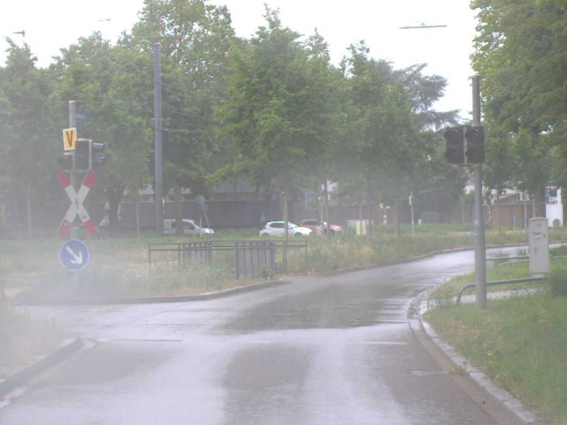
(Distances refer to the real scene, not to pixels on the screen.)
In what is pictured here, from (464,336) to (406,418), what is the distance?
8957 mm

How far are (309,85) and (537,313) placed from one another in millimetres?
29076

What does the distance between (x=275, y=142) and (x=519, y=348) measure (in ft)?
106

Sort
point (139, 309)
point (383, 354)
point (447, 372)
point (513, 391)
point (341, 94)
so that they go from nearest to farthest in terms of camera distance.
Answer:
1. point (513, 391)
2. point (447, 372)
3. point (383, 354)
4. point (139, 309)
5. point (341, 94)

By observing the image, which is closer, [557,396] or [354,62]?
[557,396]

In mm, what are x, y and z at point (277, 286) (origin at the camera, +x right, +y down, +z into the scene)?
(-130, 1696, 42244)

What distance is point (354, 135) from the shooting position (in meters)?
53.0

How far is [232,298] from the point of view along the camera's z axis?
3713cm

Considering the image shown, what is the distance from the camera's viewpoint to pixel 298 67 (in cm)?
5341

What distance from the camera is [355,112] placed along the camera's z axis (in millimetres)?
54482

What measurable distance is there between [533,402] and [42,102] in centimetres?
4712

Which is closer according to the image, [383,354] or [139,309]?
[383,354]

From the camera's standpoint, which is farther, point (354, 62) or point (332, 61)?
point (354, 62)

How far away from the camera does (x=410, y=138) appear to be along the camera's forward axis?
238 feet

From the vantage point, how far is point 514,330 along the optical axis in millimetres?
22362

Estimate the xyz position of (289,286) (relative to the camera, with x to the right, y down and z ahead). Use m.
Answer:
(0.14, 1.71, 42.60)

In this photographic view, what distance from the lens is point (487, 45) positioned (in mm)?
78921

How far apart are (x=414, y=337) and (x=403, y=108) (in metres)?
42.2

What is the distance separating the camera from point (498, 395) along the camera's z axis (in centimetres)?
1661

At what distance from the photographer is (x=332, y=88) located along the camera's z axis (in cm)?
5322

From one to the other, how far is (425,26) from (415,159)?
285 inches

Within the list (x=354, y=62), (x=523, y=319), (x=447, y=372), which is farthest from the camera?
(x=354, y=62)

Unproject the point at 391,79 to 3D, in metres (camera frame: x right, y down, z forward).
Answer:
(3.93, -4.82, 66.64)
